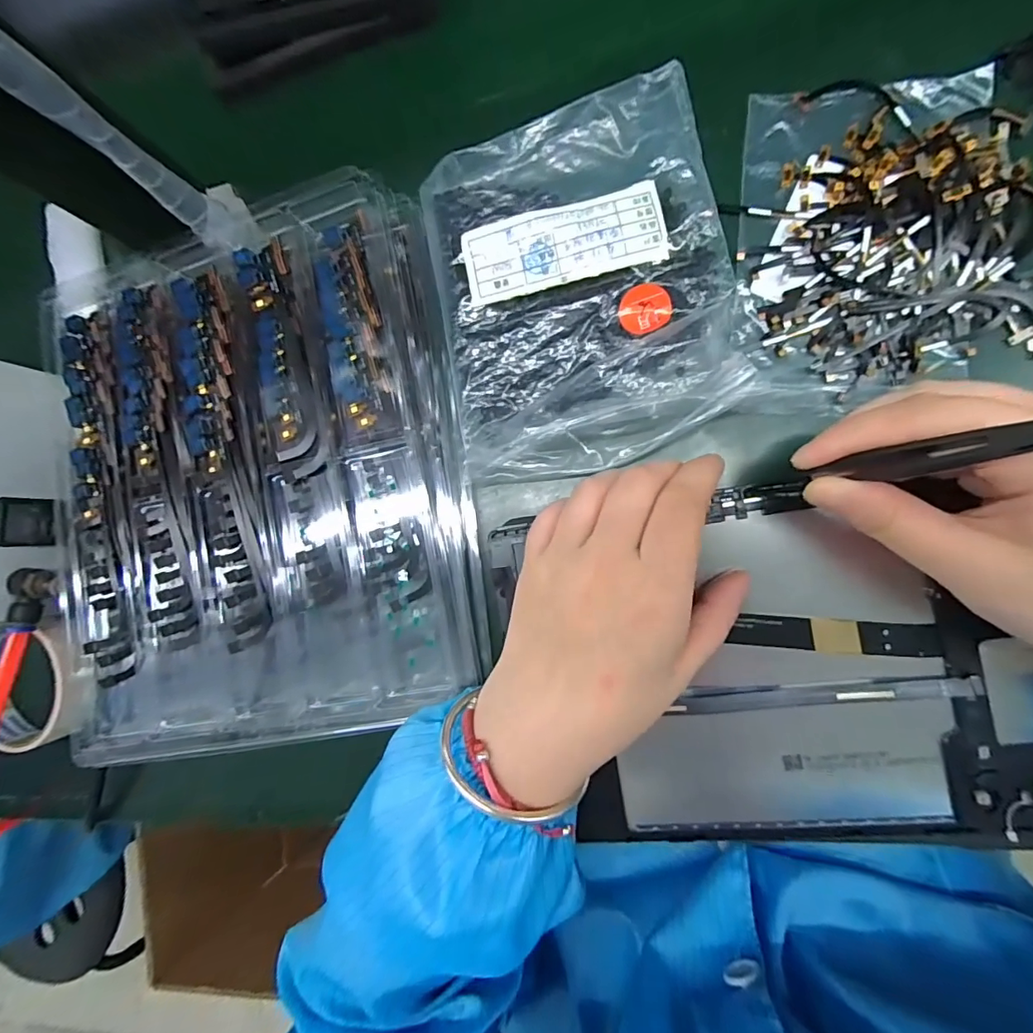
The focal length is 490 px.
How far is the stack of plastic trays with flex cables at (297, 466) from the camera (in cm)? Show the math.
Edge pixels: (268, 201), (268, 745)
Actual span ~ 28.6 cm
Span in the image = 745 - 201 = 544 px
Depth = focal length * actual span / span in the image = 490 * 28.6 / 544 = 25.8 cm
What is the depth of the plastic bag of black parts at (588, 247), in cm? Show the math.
Edge pixels: (537, 118), (623, 465)
Actual span ~ 17.3 cm
Span in the image = sqrt((623 - 537)**2 + (465 - 118)**2) = 357 px
Depth = focal length * actual span / span in the image = 490 * 17.3 / 357 = 23.7 cm
